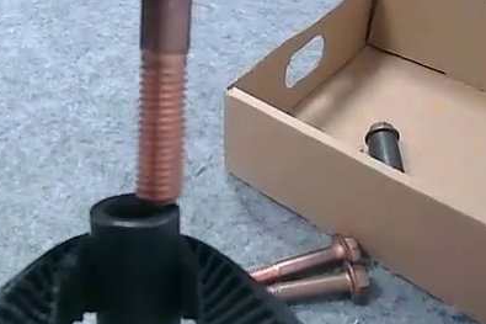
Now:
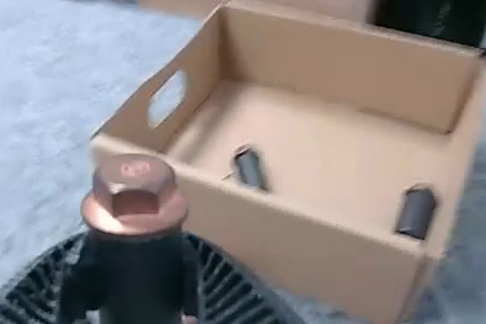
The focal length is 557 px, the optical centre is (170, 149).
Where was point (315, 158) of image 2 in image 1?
[460, 147]
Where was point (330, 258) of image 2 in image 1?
[471, 257]
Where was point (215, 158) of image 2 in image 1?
[349, 130]
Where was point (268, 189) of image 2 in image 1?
[406, 171]
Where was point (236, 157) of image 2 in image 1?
[372, 132]
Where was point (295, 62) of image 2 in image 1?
[453, 40]
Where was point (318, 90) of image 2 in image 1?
[472, 74]
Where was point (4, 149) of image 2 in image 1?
[130, 87]
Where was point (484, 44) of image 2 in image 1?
out of view
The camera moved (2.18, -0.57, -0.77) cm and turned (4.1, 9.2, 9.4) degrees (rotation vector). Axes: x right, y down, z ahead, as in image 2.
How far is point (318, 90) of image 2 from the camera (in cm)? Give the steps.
In image 1: (472, 74)
Lens distortion: small
Corrected for the turn = (472, 74) rotated by (-4.1, -9.2, -9.4) degrees = (351, 80)
Shift in x = 351 - 318 = 33 px
Pixels from centre = 351 - 170 = 181 px
Depth = (focal length * move right - pixels from centre * move ahead) / shift = (557 * 2.18 - 181 * (-0.77)) / 33 = (1214.26 - (-139.37)) / 33 = 1353.63 / 33 = 41.0 cm
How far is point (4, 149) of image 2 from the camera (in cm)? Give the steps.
In image 1: (130, 87)
Lens distortion: small
Corrected for the turn = (130, 87) rotated by (-4.1, -9.2, -9.4) degrees = (32, 141)
Shift in x = 32 - 4 = 28 px
Pixels from centre = 32 - 170 = -138 px
Depth = (focal length * move right - pixels from centre * move ahead) / shift = (557 * 2.18 - (-138) * (-0.77)) / 28 = (1214.26 - 106.26) / 28 = 1108 / 28 = 39.6 cm
